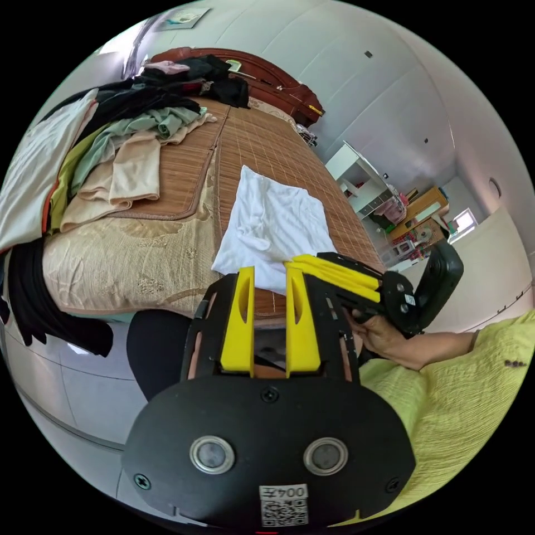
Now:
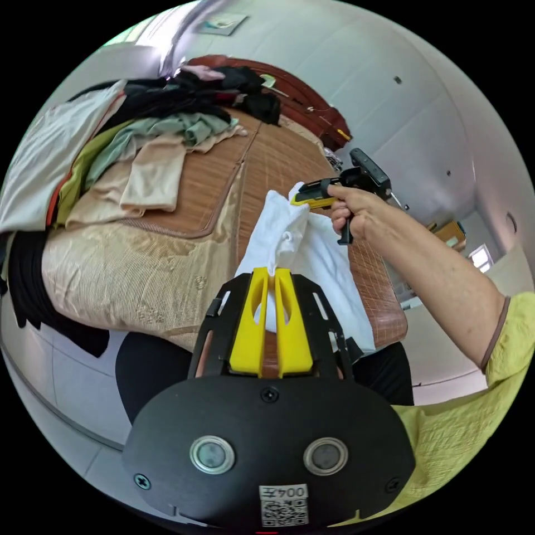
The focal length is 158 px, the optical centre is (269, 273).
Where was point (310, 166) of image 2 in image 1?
[283, 144]
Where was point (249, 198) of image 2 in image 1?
[226, 179]
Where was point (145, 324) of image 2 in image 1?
[147, 295]
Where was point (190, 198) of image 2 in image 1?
[171, 186]
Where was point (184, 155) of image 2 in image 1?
[160, 148]
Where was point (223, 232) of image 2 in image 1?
[205, 211]
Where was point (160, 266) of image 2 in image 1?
[154, 243]
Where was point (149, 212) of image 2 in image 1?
[136, 202]
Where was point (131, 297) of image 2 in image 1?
[132, 273]
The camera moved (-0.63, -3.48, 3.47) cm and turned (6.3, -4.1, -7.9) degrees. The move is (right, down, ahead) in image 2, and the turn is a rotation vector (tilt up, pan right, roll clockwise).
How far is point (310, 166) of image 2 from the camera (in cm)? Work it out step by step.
In image 1: (283, 144)
Lens distortion: too large to triangulate
Estimated depth ≈ 88.6 cm
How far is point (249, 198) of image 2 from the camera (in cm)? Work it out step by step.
In image 1: (226, 179)
Lens distortion: too large to triangulate
Estimated depth ≈ 41.2 cm
